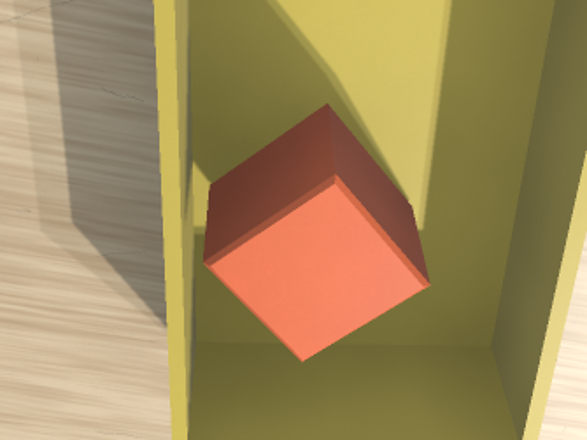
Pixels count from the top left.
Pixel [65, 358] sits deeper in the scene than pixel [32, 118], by 4 cm.
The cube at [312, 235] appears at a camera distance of 25 cm.
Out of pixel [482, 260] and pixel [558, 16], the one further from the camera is pixel [482, 260].
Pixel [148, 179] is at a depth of 29 cm.
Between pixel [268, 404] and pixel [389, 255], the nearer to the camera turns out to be pixel [389, 255].
